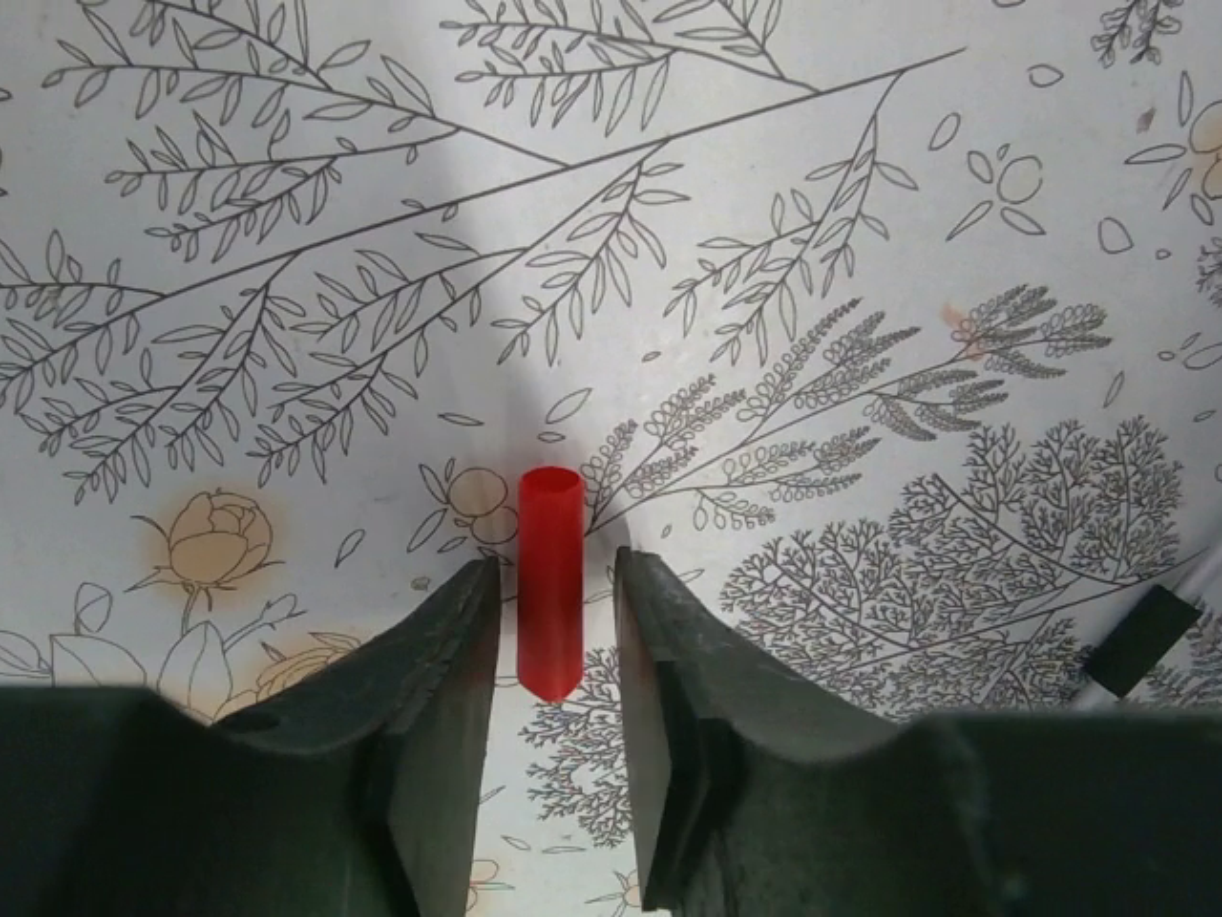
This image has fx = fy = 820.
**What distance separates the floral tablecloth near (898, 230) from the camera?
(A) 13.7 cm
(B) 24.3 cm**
A

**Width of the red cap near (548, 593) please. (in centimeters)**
1.1 cm.

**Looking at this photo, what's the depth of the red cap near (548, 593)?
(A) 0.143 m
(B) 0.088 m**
A

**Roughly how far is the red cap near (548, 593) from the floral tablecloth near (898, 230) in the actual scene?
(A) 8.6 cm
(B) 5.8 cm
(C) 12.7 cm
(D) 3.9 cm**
A

